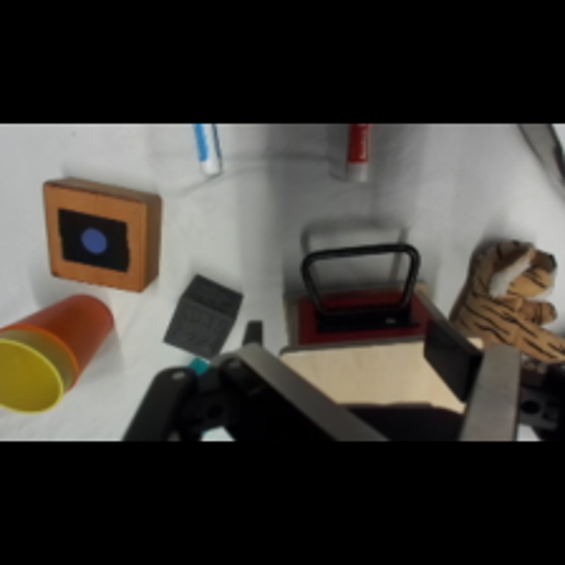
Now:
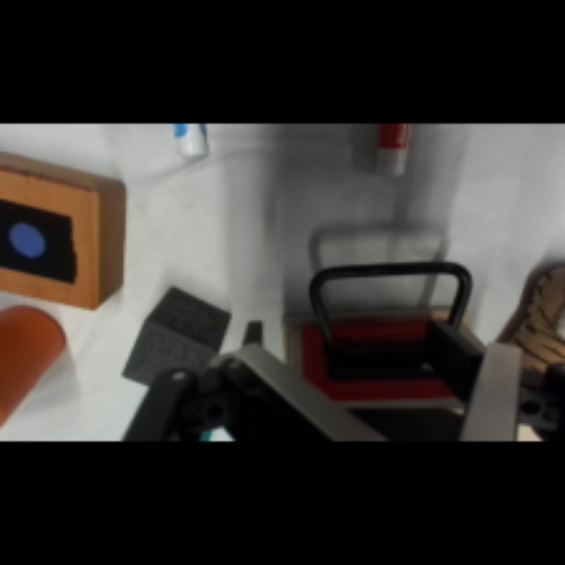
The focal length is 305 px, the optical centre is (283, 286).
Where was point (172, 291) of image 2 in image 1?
[197, 278]
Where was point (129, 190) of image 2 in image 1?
[164, 201]
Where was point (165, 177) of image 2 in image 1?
[191, 191]
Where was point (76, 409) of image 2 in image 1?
[120, 379]
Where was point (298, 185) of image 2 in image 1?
[290, 192]
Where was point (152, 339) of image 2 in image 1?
[186, 311]
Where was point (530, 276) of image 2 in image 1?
[473, 254]
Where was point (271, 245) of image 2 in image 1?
[272, 239]
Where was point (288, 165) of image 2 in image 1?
[282, 177]
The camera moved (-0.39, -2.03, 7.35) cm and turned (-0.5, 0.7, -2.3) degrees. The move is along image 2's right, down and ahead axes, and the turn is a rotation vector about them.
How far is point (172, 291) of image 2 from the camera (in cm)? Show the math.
In image 1: (197, 278)
Lens distortion: small
Without the rotation = (197, 278) rotated by (0.5, -0.7, 2.3) degrees = (193, 272)
Shift in x = 193 − 172 = 21 px
Pixels from centre = 193 − 283 = -90 px
Depth = (focal length × move right − pixels from centre × move ahead) / shift = (305 × (-0.39) − (-90) × 7.35) / 21 = (-118.95 − (-661.5)) / 21 = 542.55 / 21 = 25.8 cm
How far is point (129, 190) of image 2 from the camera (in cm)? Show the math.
In image 1: (164, 201)
Lens distortion: small
Without the rotation = (164, 201) rotated by (0.5, -0.7, 2.3) degrees = (163, 193)
Shift in x = 163 − 129 = 34 px
Pixels from centre = 163 − 283 = -120 px
Depth = (focal length × move right − pixels from centre × move ahead) / shift = (305 × (-0.39) − (-120) × 7.35) / 34 = (-118.95 − (-882)) / 34 = 763.05 / 34 = 22.4 cm
